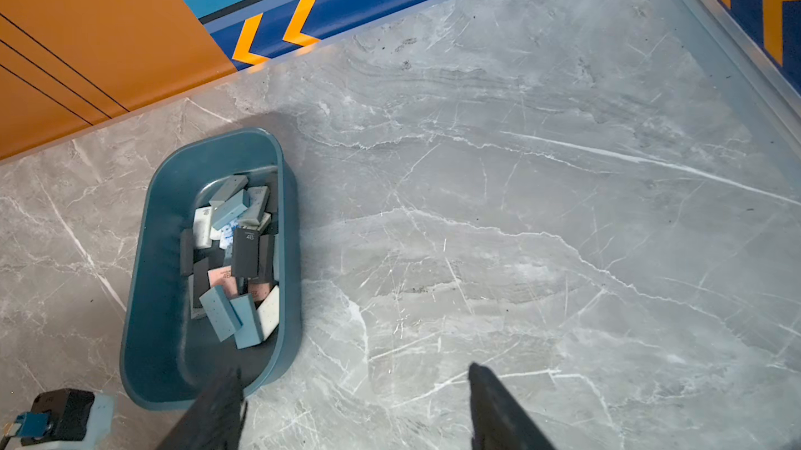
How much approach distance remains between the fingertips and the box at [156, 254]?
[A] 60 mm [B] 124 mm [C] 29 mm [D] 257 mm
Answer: D
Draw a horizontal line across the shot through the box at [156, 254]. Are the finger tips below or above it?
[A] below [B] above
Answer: A
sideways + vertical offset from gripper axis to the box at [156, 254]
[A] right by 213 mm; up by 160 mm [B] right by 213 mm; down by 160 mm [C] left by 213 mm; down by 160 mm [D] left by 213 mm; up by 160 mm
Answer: C
